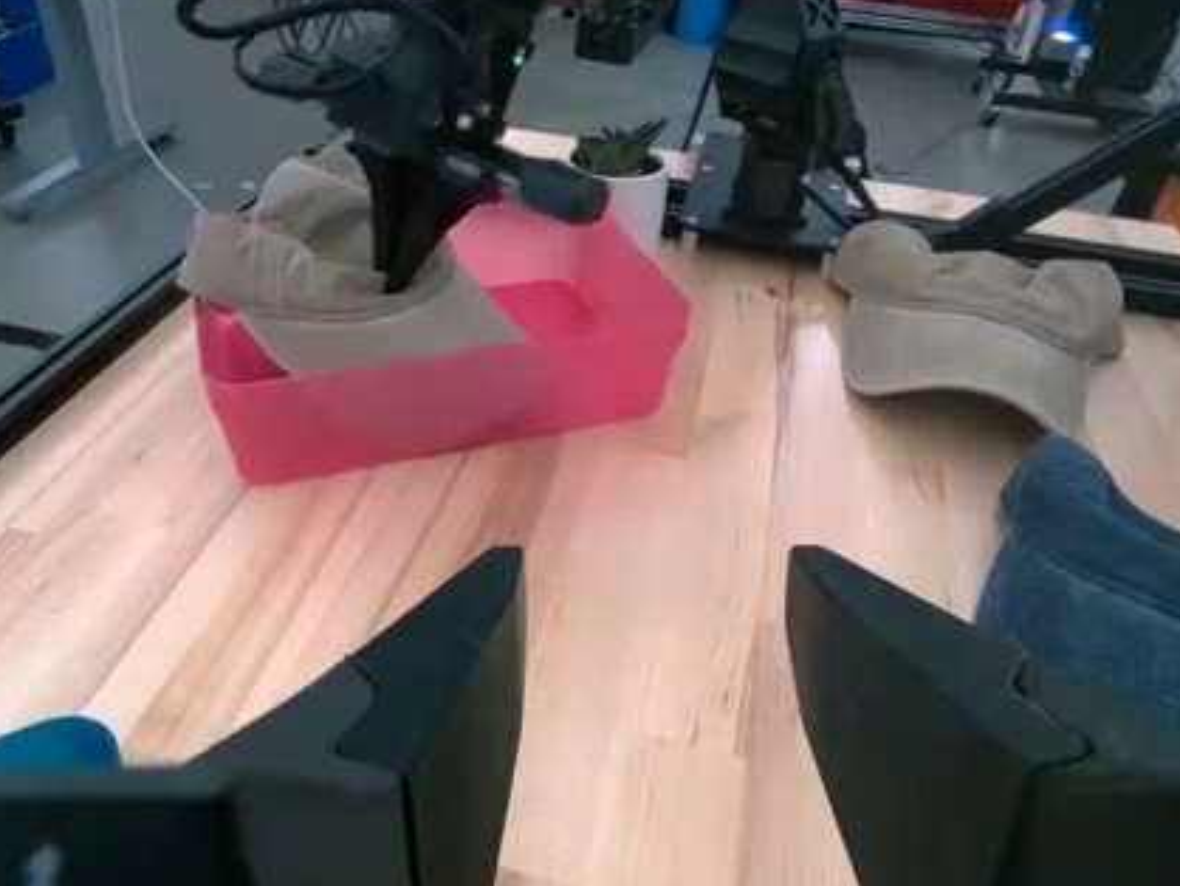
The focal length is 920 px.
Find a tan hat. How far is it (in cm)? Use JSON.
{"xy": [986, 325], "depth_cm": 53.6}
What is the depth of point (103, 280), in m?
2.331
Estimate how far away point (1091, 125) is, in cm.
368.2
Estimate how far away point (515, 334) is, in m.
0.505
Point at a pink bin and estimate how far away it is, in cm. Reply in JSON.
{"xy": [585, 294], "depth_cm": 61.9}
